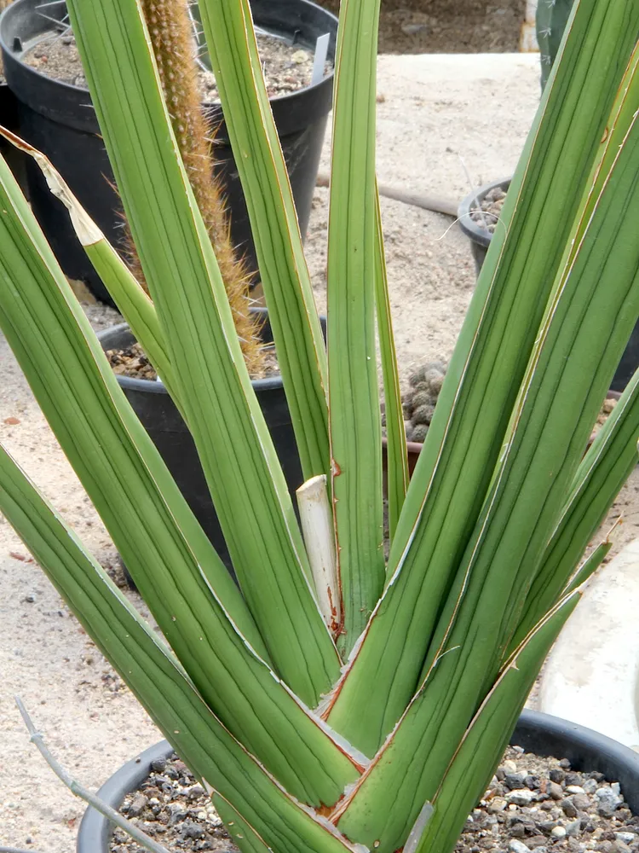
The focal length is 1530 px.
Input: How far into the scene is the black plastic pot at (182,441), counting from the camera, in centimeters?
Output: Roughly 115 cm.
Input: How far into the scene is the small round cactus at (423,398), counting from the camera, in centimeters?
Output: Roughly 134 cm.
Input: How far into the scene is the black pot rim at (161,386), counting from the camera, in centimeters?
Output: Roughly 113 cm.
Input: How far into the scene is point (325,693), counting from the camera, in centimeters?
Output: Roughly 70 cm.
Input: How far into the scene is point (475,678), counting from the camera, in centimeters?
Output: Roughly 67 cm.
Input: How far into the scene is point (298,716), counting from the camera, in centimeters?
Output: Roughly 68 cm.
